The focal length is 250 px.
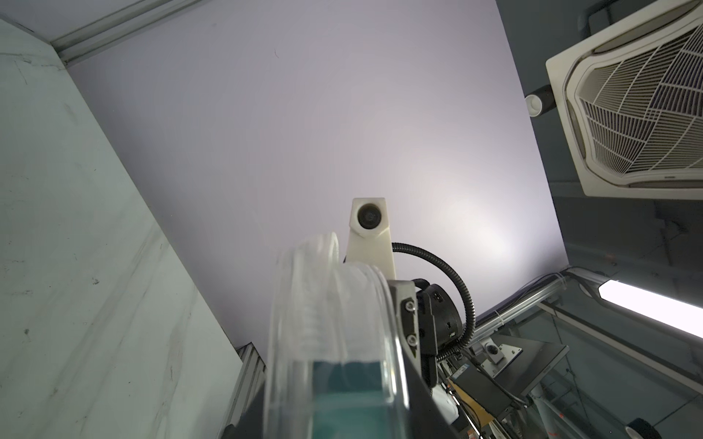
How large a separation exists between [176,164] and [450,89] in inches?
27.42

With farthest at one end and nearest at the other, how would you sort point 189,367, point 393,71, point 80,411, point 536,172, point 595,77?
point 595,77 → point 536,172 → point 393,71 → point 189,367 → point 80,411

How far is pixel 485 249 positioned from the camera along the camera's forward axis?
720 millimetres

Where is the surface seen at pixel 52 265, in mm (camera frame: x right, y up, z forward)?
(-356, -55, 299)

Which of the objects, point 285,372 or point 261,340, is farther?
point 261,340

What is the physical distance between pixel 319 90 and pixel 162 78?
13.67 inches

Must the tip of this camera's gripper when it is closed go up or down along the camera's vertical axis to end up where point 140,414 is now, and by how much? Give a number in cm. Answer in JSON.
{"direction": "down", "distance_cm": 18.8}

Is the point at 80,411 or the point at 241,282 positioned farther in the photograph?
the point at 241,282

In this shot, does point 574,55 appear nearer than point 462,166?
No

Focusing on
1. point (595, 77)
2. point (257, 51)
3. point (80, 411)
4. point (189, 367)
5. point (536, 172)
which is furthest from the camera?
point (595, 77)

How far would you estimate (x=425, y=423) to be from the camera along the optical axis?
0.063m

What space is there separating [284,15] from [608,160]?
6.748ft

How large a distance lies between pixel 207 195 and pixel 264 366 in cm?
45.3

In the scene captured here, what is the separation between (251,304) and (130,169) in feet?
1.331

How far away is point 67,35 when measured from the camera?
0.489 meters

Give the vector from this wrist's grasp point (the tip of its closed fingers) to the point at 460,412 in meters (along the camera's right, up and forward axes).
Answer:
(0.187, -0.250, 0.309)

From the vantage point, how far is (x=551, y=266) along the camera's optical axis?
75.7 centimetres

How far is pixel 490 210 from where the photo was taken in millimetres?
706

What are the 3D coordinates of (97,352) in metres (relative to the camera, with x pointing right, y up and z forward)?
(-0.304, -0.157, 0.302)

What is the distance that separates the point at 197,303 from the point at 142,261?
140 mm

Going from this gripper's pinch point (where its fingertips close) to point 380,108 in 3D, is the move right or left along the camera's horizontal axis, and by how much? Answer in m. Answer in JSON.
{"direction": "right", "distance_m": 0.089}

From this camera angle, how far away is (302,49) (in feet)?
1.909

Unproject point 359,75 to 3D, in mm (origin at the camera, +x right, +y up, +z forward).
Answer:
(33, 325, 607)

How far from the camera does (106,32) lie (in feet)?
1.666

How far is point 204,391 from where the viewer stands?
43.2 cm

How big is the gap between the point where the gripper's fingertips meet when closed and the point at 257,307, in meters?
0.619

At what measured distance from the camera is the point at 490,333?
2.405ft
